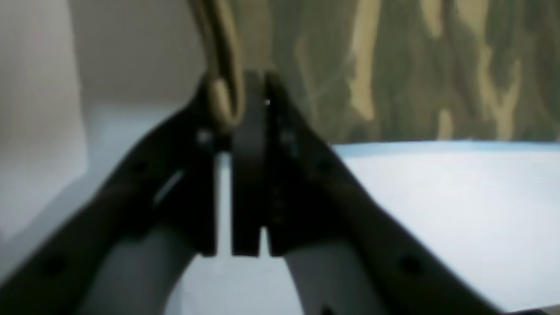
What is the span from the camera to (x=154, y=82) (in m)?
0.150

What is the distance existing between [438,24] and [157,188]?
0.483 ft

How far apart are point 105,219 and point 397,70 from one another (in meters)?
0.141

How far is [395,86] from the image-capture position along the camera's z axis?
0.591ft

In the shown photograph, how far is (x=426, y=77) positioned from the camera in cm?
18.4

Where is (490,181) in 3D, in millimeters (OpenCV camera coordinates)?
(103, 11, 223)

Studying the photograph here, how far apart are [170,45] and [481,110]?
14.0 centimetres

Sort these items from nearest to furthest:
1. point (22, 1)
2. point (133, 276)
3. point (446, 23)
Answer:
point (133, 276)
point (22, 1)
point (446, 23)

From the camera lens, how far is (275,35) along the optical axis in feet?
0.507

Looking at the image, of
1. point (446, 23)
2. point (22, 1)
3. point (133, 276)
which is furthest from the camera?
point (446, 23)

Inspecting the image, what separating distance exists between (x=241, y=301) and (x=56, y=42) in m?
0.120

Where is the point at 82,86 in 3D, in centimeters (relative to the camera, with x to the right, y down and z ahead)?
(-6.9, -2.5, 14.2)

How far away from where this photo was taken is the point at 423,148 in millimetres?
208

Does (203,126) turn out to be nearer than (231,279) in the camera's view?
Yes

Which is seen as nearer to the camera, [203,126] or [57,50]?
[203,126]

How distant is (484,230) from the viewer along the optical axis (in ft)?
0.742

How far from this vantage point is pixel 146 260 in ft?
0.257

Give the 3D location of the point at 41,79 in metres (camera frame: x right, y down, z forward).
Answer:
(-0.081, -0.026, 0.137)

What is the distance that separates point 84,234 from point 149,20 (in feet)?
0.334

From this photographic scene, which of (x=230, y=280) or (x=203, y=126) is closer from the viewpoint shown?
(x=203, y=126)

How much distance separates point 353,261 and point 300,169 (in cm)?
2.2

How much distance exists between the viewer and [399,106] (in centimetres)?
18.4

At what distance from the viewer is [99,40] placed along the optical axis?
0.465 feet
